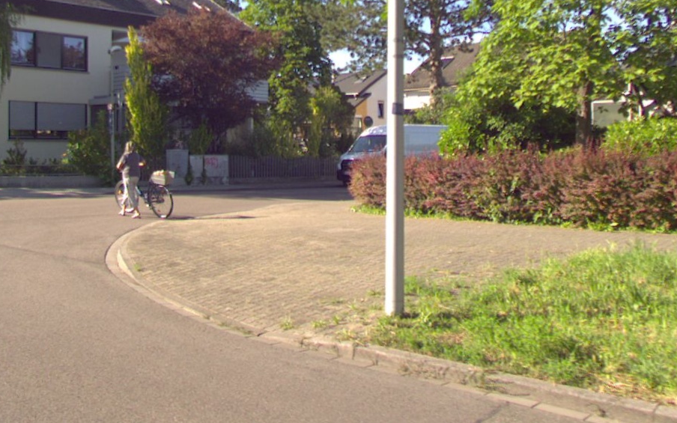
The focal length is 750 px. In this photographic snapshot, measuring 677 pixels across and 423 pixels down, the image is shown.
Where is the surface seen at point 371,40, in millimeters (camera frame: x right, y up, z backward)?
(1521, 7932, -35268)

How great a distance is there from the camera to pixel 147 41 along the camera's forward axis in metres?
27.1

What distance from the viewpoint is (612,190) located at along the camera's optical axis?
11950 mm

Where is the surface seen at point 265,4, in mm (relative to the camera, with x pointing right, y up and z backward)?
(-4707, 13030, -47126)

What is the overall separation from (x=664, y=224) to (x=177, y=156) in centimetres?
1775

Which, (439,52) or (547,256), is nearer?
(547,256)

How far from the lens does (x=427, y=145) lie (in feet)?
99.2

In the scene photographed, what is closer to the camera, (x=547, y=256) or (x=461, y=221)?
(x=547, y=256)

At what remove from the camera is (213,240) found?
461 inches

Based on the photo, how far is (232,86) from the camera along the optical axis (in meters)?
28.0

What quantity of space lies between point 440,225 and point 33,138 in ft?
66.4

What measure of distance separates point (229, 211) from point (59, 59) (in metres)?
17.0

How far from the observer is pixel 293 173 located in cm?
3064

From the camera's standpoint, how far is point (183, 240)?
1161 centimetres

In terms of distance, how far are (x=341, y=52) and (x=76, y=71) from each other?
44.7 feet

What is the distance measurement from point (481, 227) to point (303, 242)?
3.55 m

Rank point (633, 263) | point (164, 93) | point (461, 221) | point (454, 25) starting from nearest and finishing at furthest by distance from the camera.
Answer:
point (633, 263), point (461, 221), point (164, 93), point (454, 25)

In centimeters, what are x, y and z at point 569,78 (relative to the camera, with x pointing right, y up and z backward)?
(465, 264, -1542)

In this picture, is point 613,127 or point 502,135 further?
point 502,135

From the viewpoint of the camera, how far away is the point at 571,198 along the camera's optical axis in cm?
1238

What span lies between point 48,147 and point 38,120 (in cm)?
114

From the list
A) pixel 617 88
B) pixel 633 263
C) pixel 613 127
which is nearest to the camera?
pixel 633 263

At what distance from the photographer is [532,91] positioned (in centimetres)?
1532
